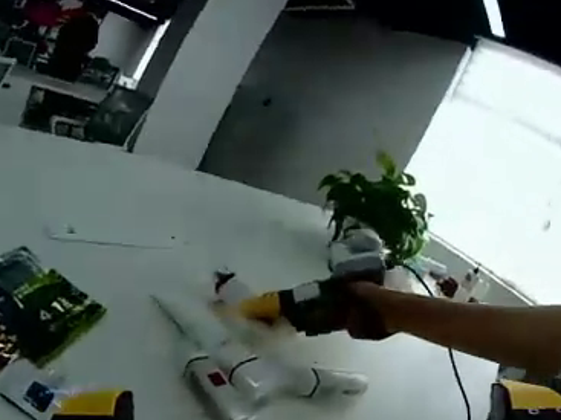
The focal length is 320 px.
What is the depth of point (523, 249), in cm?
198.4
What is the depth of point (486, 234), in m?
2.157
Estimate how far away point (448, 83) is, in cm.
234.6
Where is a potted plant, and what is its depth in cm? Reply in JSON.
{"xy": [382, 203], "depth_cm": 100.4}
